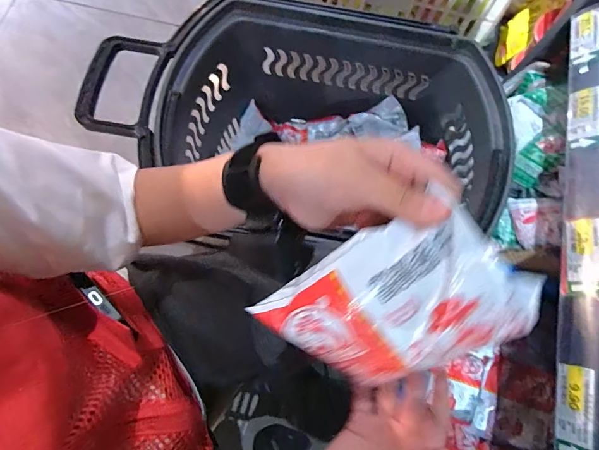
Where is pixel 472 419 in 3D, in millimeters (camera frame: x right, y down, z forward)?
(294, 332, 618)

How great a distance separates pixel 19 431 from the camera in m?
0.186

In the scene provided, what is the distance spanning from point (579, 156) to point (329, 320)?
469 mm

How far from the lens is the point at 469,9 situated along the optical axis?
0.770 meters

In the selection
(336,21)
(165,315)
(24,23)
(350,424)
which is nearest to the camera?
(350,424)

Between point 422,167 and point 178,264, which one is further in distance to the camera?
point 178,264

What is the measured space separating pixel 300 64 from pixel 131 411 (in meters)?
0.563

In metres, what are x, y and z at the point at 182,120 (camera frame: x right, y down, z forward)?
(-0.171, -0.153, 0.530)

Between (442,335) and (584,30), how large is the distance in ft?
1.931

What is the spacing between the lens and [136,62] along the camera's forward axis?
81.4cm

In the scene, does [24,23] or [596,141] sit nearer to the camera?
[596,141]

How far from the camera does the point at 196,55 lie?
1.763ft

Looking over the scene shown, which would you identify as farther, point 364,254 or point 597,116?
point 597,116

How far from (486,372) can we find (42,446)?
0.651m

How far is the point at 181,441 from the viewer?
1.140 feet

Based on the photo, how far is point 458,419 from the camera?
629 mm

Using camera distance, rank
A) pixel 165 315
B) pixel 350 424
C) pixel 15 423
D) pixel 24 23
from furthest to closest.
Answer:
pixel 24 23
pixel 165 315
pixel 350 424
pixel 15 423

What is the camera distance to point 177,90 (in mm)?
514

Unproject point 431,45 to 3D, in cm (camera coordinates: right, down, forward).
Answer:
(20.1, -27.4, 55.4)

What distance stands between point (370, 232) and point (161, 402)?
0.275 m

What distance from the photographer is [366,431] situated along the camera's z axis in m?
0.295

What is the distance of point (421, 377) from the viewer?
29.0cm

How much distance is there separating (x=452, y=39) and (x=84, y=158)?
20.63 inches
